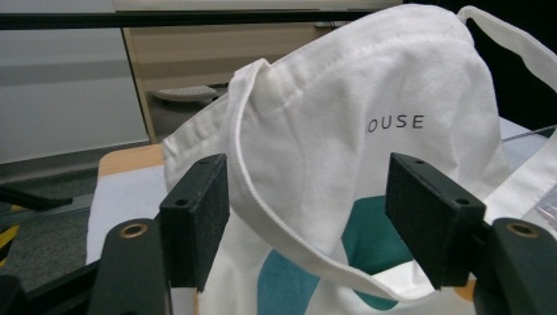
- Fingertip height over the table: 184 mm.
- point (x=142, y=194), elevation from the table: 0 mm.
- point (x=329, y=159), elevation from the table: 148 mm.
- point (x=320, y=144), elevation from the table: 156 mm.
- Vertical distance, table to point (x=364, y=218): 97 mm.
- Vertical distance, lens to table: 251 mm.
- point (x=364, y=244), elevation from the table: 75 mm.
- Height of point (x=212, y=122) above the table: 148 mm.
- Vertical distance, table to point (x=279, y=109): 174 mm.
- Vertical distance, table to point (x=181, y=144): 126 mm.
